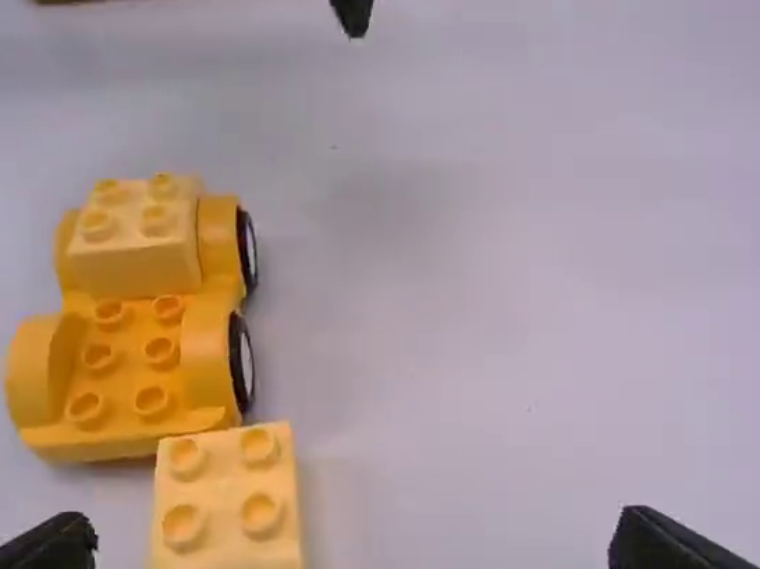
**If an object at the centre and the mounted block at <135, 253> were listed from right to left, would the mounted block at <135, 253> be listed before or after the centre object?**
after

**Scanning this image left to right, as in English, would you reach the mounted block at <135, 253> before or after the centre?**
before

